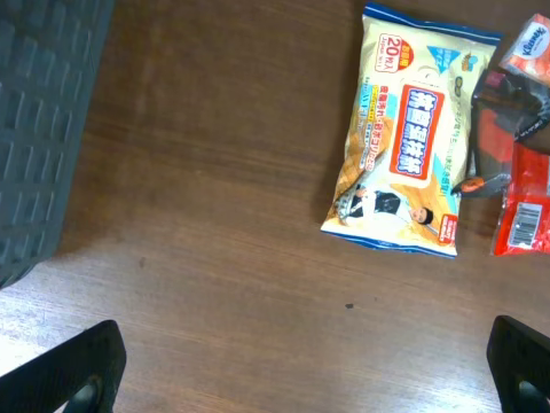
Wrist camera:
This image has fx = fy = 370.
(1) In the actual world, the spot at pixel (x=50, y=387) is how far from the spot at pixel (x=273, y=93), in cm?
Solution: I'd say 34.5cm.
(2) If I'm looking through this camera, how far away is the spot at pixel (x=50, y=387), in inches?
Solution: The depth is 2.9in.
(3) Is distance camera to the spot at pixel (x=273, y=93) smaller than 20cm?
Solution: Nope
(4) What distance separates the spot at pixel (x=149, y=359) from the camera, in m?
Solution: Looks like 0.392m.
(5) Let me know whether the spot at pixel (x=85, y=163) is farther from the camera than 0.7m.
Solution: Nope
